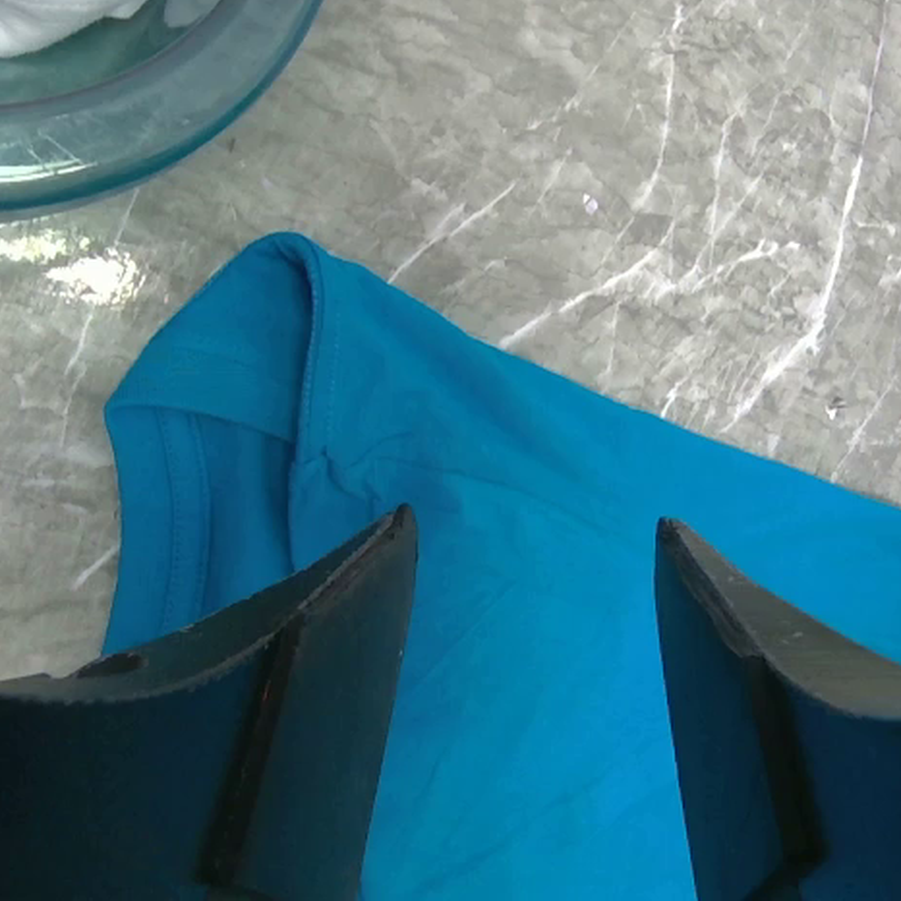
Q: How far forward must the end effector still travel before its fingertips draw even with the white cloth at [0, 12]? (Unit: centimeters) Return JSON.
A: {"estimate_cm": 10.0}
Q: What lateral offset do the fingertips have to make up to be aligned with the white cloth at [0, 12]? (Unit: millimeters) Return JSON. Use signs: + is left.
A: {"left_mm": 123}
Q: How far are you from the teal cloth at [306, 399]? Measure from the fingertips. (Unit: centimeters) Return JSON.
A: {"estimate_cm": 11.0}
